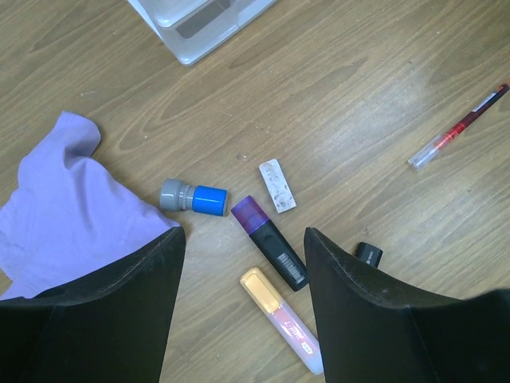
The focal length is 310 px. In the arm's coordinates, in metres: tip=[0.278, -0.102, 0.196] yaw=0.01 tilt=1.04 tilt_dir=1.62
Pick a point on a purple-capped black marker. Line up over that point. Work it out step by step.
Purple-capped black marker: pixel (260, 229)
Spot straight below the gripper: (261, 241)
Offset right in the image ~ -0.001 m
Offset up in the image ~ 0.012 m
Image right, in the arm's axes = (cos(yaw), sin(yaw)) = (cos(0.01), sin(0.01)) = (1.000, 0.010)
Image up, in the arm's axes = (-sin(yaw), cos(yaw)) = (-0.010, 1.000)
Move = offset right * image right + offset up * image up = -0.001 * (1.000, 0.010) + 0.012 * (-0.010, 1.000) = (-0.001, 0.012) m
Goal = tip + move = (0.278, -0.102) + (-0.001, 0.012) = (0.277, -0.090) m
Distance to move = sqrt((-0.001)**2 + 0.012**2) = 0.012 m
Lined up before moving (within 0.02 m)? 0.012 < 0.02, so yes
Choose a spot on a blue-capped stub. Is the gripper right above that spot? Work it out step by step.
Blue-capped stub: pixel (209, 199)
Spot straight below the gripper: (261, 241)
Offset right in the image ~ -0.050 m
Offset up in the image ~ 0.040 m
Image right, in the arm's axes = (cos(yaw), sin(yaw)) = (cos(0.01), sin(0.01)) = (1.000, 0.010)
Image up, in the arm's axes = (-sin(yaw), cos(yaw)) = (-0.010, 1.000)
Move = offset right * image right + offset up * image up = -0.050 * (1.000, 0.010) + 0.040 * (-0.010, 1.000) = (-0.050, 0.040) m
Goal = tip + move = (0.278, -0.102) + (-0.050, 0.040) = (0.228, -0.062) m
Distance to move = sqrt((-0.050)**2 + 0.040**2) = 0.064 m
Lined up (within 0.02 m)? 0.064 >= 0.02, so no
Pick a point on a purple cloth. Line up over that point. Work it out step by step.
Purple cloth: pixel (69, 221)
Spot straight below the gripper: (261, 241)
Offset right in the image ~ -0.186 m
Offset up in the image ~ 0.019 m
Image right, in the arm's axes = (cos(yaw), sin(yaw)) = (cos(0.01), sin(0.01)) = (1.000, 0.010)
Image up, in the arm's axes = (-sin(yaw), cos(yaw)) = (-0.010, 1.000)
Move = offset right * image right + offset up * image up = -0.186 * (1.000, 0.010) + 0.019 * (-0.010, 1.000) = (-0.186, 0.017) m
Goal = tip + move = (0.278, -0.102) + (-0.186, 0.017) = (0.092, -0.085) m
Distance to move = sqrt((-0.186)**2 + 0.017**2) = 0.187 m
Lined up before moving (within 0.02 m)? 0.187 >= 0.02, so no
